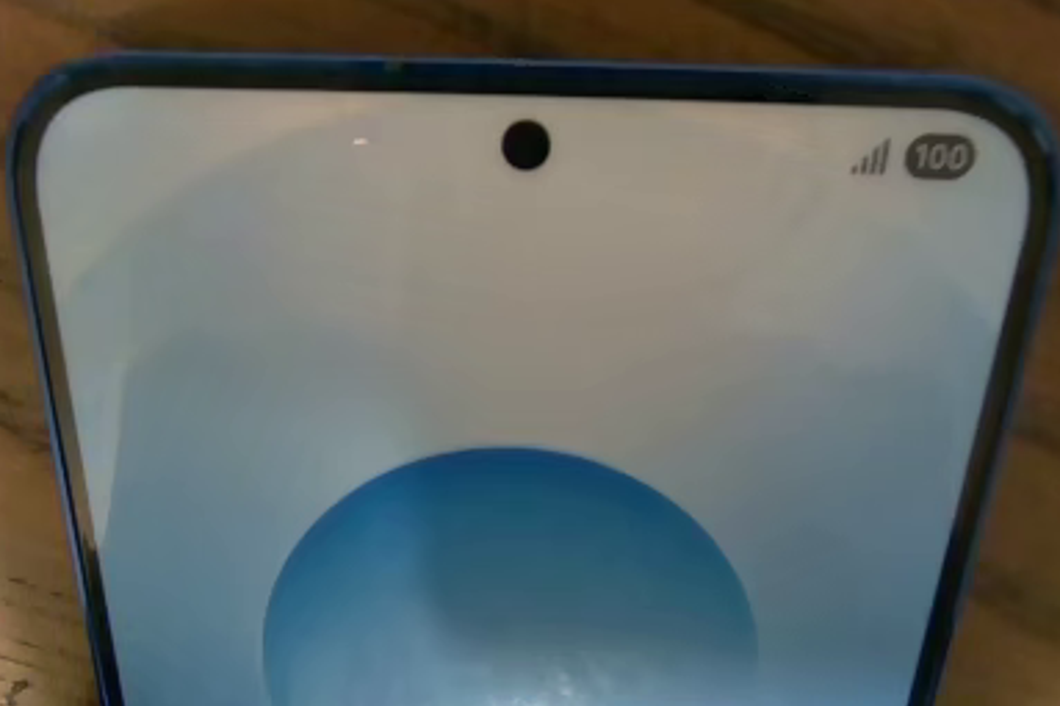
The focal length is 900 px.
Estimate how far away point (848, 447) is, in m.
0.069
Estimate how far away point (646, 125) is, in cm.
6.1
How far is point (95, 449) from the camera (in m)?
0.072
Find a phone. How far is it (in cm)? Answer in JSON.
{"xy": [532, 341], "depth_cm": 6.6}
